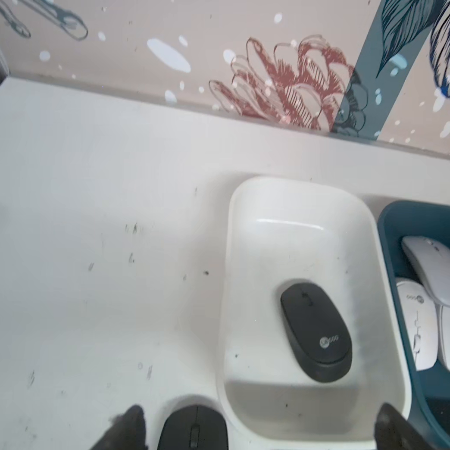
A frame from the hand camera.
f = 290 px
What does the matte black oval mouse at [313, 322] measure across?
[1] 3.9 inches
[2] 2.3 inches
[2]

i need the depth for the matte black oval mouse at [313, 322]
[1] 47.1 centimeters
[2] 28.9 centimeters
[2]

